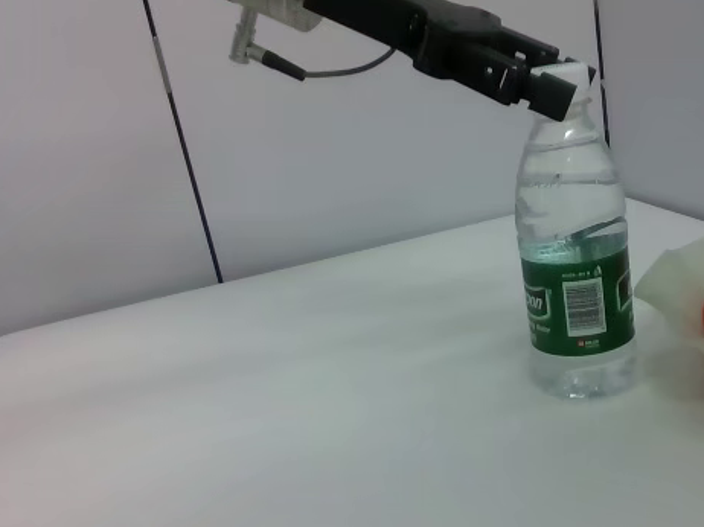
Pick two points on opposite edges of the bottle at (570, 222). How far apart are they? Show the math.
Actual size ≈ 17.8 cm
Edge pixels: (559, 65), (584, 396)
Size in the image = √((584 − 559)² + (396 − 65)²) = 332 px
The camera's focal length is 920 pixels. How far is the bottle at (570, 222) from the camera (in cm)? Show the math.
Depth = focal length × actual size ÷ size in the image = 920 × 17.8 ÷ 332 = 49.3 cm
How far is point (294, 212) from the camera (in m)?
0.87
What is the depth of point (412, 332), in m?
0.66
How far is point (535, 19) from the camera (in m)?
0.88
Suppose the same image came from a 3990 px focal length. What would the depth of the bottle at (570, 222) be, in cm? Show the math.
Depth = focal length × actual size ÷ size in the image = 3990 × 17.8 ÷ 332 = 213.9 cm
